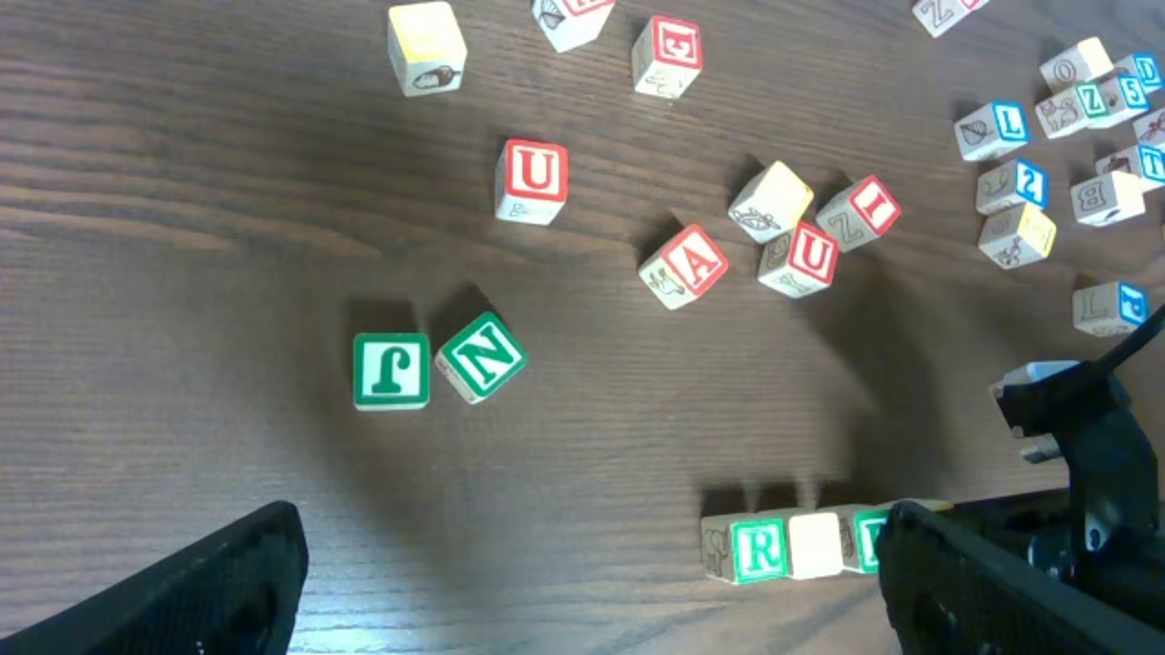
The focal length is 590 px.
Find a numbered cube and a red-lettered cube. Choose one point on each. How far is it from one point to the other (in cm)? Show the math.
Numbered cube: at (668, 51), depth ≈ 32.6 cm
Red-lettered cube: at (532, 184), depth ≈ 28.3 cm
Gap in the image plane ≈ 11.0 cm
Depth gap = 32.6 - 28.3 = 4.3 cm
Distance = √(gap in the image plane² + depth gap²) = √(11.0² + 4.3²) = 11.8 cm
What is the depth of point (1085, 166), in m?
0.483
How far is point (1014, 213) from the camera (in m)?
0.403
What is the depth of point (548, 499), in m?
0.286
